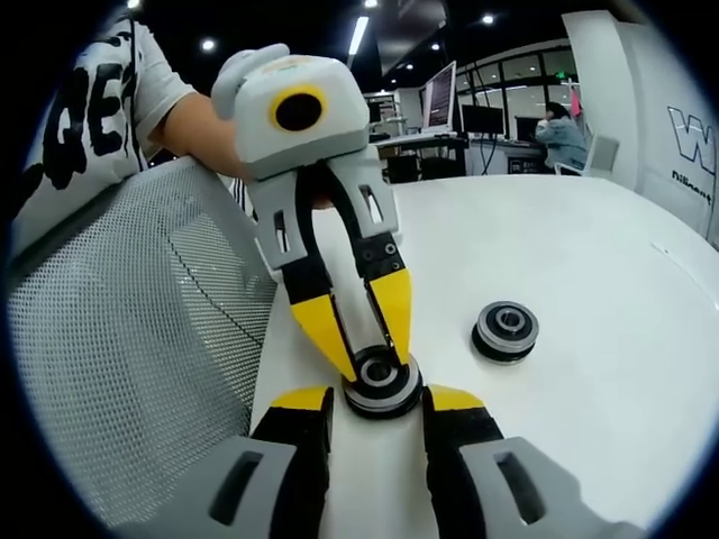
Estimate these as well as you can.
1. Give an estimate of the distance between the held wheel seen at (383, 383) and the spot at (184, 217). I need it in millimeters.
218 mm
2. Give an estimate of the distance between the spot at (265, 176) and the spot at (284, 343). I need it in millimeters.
122 mm
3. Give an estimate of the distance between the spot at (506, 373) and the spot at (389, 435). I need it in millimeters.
78 mm
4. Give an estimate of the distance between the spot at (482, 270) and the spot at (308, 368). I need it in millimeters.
176 mm
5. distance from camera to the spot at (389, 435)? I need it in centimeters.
10.5 cm
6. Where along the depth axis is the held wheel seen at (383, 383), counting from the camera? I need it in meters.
0.113 m
